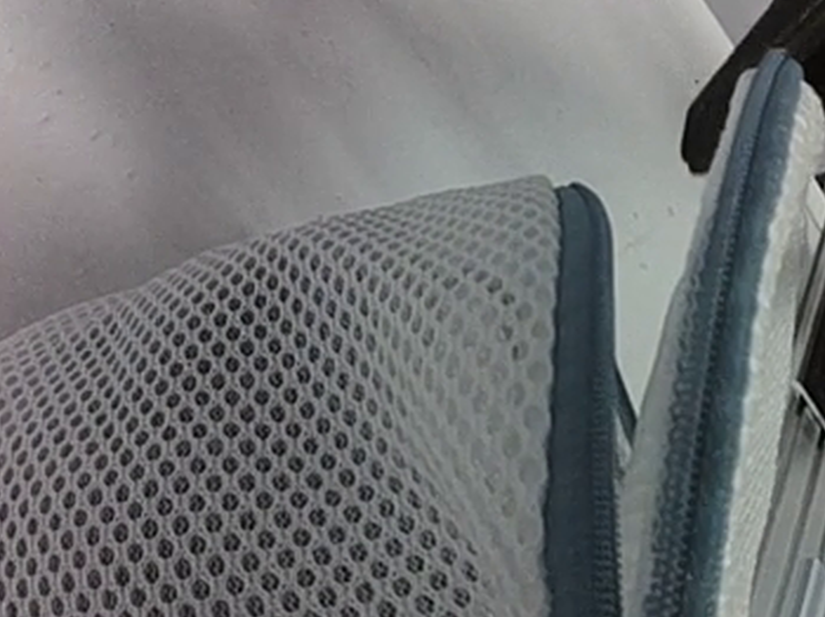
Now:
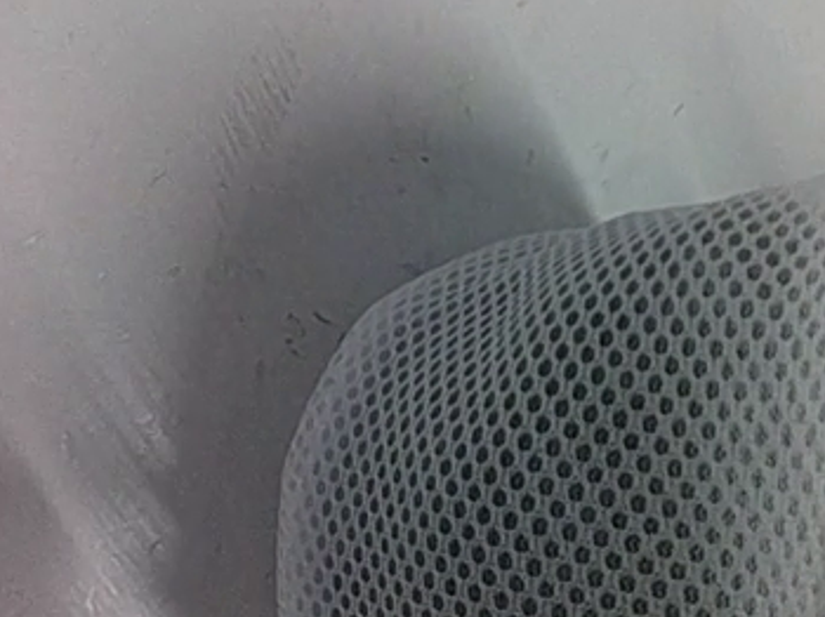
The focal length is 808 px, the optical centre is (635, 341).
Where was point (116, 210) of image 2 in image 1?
out of view
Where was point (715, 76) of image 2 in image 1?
[357, 172]
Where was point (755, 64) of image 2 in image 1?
[403, 147]
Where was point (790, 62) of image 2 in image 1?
[446, 132]
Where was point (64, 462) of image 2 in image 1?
out of view
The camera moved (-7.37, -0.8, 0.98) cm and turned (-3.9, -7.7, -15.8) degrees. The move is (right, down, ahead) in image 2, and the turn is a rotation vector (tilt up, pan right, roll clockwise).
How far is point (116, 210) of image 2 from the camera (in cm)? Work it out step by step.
Match in image 1: out of view, so can't triangulate
Estimated depth ≈ 14.5 cm
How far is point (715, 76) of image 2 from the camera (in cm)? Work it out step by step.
Match in image 1: (357, 172)
Lens distortion: too large to triangulate
Estimated depth ≈ 29.2 cm
